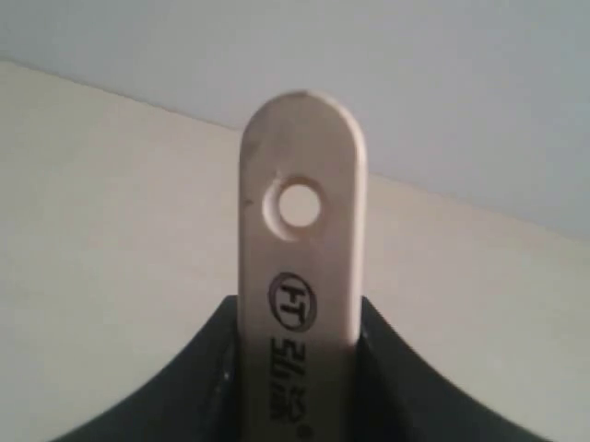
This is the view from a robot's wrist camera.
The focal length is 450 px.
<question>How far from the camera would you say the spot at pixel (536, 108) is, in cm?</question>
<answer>39.7</answer>
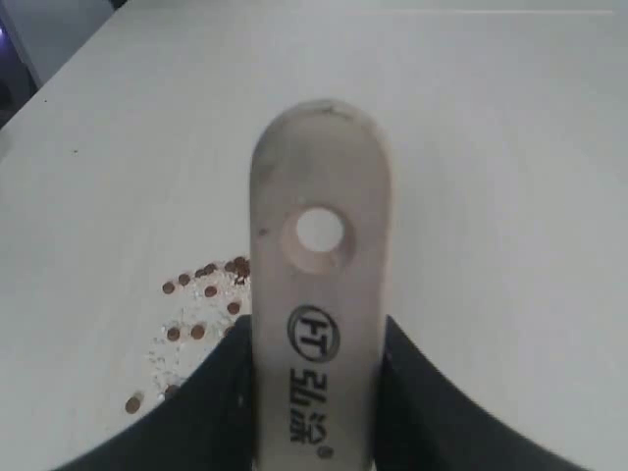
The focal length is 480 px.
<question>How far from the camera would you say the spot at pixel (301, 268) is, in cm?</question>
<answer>8.6</answer>
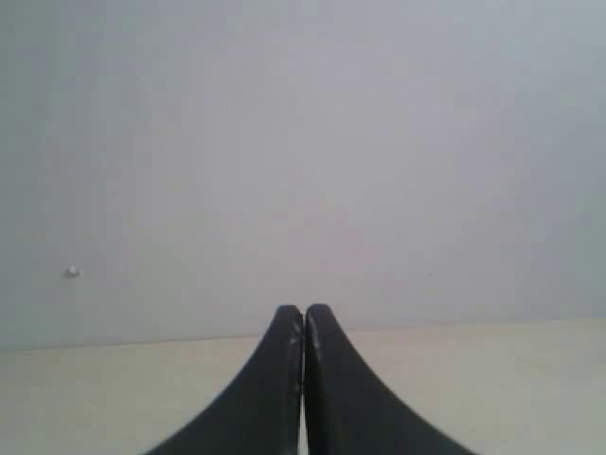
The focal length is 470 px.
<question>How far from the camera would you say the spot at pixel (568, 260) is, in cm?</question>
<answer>65.6</answer>
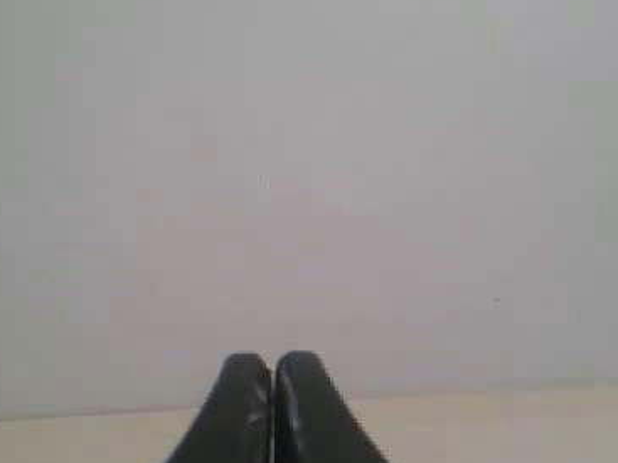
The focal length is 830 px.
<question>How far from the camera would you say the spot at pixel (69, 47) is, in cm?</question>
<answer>65.4</answer>
